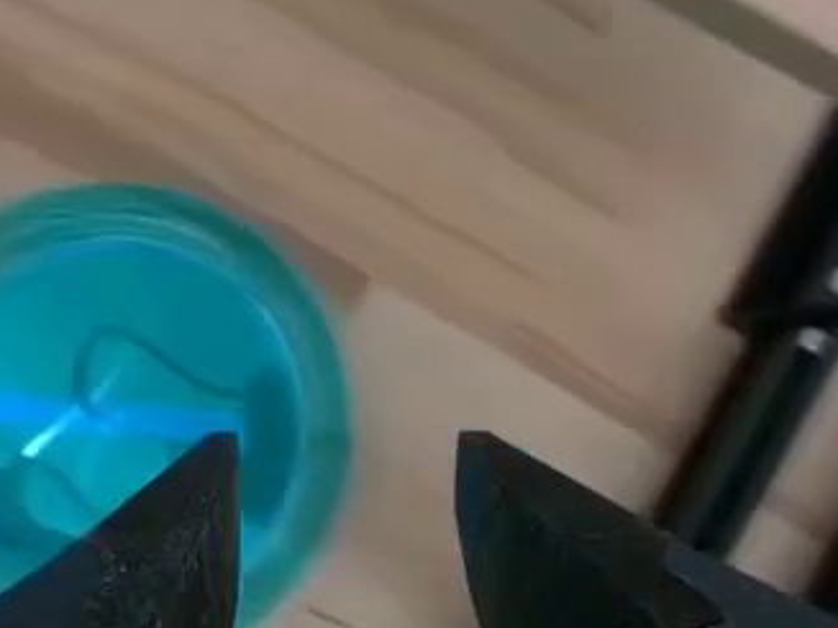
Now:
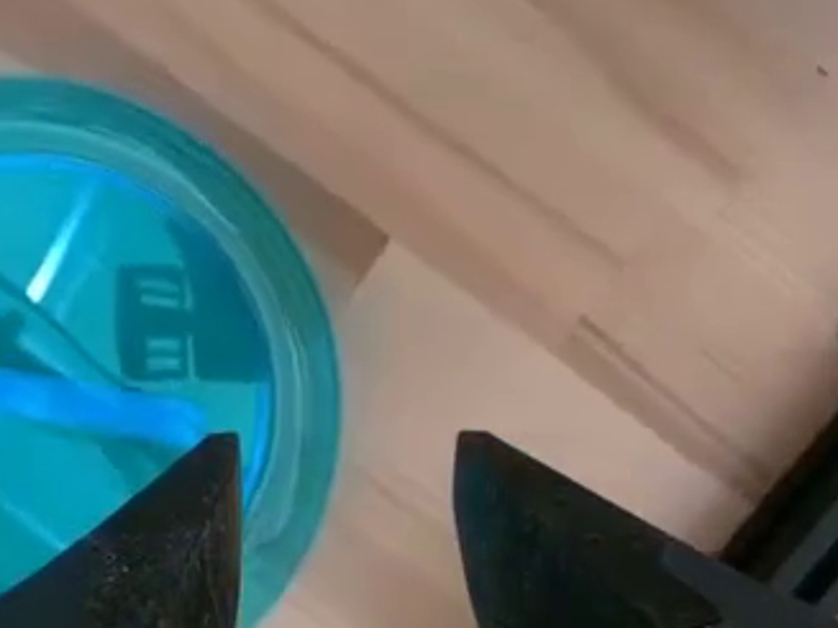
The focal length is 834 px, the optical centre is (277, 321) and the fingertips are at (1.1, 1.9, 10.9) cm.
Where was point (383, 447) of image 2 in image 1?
[382, 438]
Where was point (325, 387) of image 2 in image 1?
[335, 394]
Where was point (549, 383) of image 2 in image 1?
[504, 374]
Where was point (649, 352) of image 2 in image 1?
[572, 343]
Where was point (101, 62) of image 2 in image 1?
[145, 168]
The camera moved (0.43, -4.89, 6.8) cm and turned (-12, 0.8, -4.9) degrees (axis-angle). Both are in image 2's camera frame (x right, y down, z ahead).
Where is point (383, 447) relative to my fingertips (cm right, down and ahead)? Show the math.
Same point in image 1: (382, 438)
Lens distortion: small
With the camera's turn undone = (382, 438) rotated by (12, -0.8, 4.9) degrees = (367, 271)
Shift in y = 271 - 447 = -176 px
Pixels from centre = 271 - 321 = -50 px
Depth = (focal length * move down - pixels from centre * move ahead) / shift = (834 * (-4.89) - (-50) * 6.8) / (-176) = (-4078.26 - (-340)) / (-176) = -3738.26 / (-176) = 21.2 cm
Right of the camera = (x - centre x) * depth / focal length = (383 - 277) * 21.2 / 834 = 2.7 cm
Down from the camera = (y - centre y) * depth / focal length = (447 - 321) * 21.2 / 834 = 3.2 cm
From the fingertips = (right, down, depth) - fingertips = (2.7, 3.2, 21.2) - (1.1, 1.9, 10.9) = (1.6, 1.3, 10.3) cm
Would closing now pinch that exact spot? no
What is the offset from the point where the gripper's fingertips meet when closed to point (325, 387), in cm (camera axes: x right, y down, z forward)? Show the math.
Same point in image 1: (335, 394)
Lens distortion: small
With the camera's turn undone = (335, 394) rotated by (12, -0.8, 4.9) degrees = (324, 223)
Shift in y = 223 - 387 = -164 px
Pixels from centre = 223 - 321 = -98 px
Depth = (focal length * move down - pixels from centre * move ahead) / shift = (834 * (-4.89) - (-98) * 6.8) / (-164) = (-4078.26 - (-666.4)) / (-164) = -3411.86 / (-164) = 20.8 cm
Right of the camera = (x - centre x) * depth / focal length = (325 - 277) * 20.8 / 834 = 1.2 cm
Down from the camera = (y - centre y) * depth / focal length = (387 - 321) * 20.8 / 834 = 1.6 cm
From the fingertips = (right, down, depth) - fingertips = (1.2, 1.6, 20.8) - (1.1, 1.9, 10.9) = (0.1, -0.3, 9.9) cm
Would closing now pinch that exact spot? no
